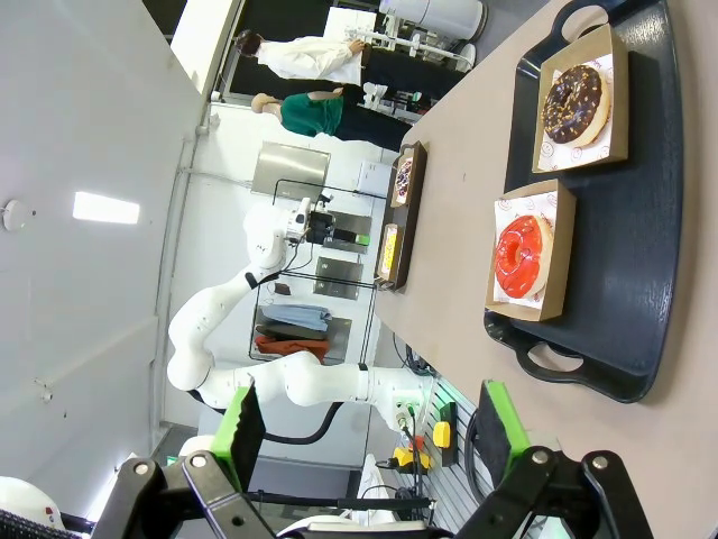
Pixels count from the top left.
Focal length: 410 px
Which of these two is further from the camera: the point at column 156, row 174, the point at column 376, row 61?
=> point at column 156, row 174
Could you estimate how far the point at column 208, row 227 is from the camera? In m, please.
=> 4.15
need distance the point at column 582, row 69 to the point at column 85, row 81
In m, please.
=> 2.59
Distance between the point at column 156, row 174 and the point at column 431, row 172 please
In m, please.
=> 3.22
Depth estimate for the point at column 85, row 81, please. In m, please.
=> 1.82
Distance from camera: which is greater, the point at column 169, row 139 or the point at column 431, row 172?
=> point at column 169, row 139
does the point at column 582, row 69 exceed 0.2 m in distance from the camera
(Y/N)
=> Y
